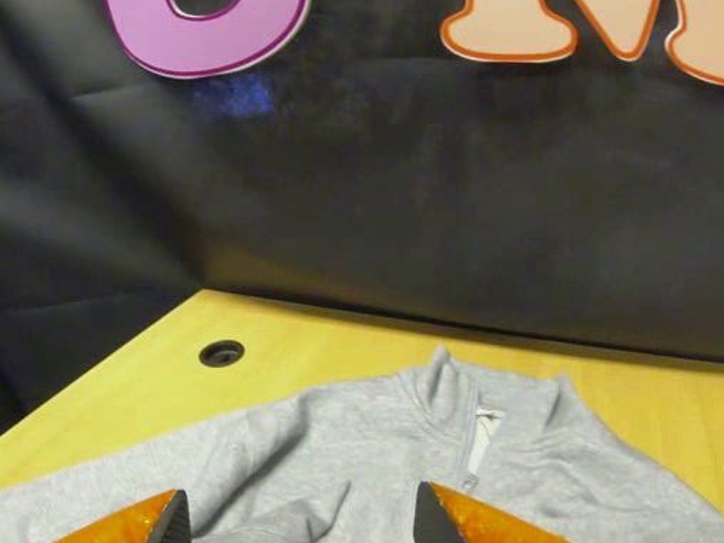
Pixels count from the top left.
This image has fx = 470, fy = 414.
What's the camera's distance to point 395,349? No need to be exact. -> ~53 centimeters
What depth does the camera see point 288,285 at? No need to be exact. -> ~60 centimeters
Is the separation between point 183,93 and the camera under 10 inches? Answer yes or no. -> no
